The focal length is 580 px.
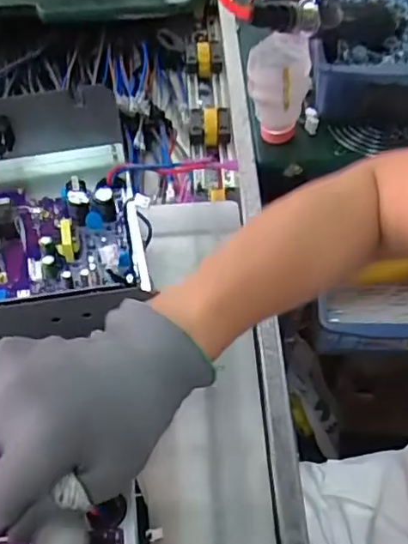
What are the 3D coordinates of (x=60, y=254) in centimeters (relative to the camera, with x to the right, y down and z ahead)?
(-10.8, -1.1, 43.8)

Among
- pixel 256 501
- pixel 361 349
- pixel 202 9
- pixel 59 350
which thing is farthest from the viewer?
pixel 202 9

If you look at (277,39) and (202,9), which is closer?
(277,39)

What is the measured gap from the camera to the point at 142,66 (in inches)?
35.02

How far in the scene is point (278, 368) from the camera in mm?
543

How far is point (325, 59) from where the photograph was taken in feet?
2.307

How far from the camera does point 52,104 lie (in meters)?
0.487

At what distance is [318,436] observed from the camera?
3.090 feet

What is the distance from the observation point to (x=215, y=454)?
0.493 m

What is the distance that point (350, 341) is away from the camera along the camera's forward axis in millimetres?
638

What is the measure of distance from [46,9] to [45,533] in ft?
2.758

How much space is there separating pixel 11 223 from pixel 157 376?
22.7cm

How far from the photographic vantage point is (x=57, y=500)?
0.263m

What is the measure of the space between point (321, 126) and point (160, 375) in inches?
20.88

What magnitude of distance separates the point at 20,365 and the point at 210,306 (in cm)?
10.8

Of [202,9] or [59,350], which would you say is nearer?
[59,350]

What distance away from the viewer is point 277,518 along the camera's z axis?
1.557 ft

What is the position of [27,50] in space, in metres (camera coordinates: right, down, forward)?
(-0.267, -0.329, 0.927)

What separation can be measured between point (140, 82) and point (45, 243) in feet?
1.725

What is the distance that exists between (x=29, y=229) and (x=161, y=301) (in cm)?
19.1

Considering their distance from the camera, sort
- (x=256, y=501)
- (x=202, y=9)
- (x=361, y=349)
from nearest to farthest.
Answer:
1. (x=256, y=501)
2. (x=361, y=349)
3. (x=202, y=9)

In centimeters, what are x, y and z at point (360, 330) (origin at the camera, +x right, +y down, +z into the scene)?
(16.5, 6.4, 61.4)
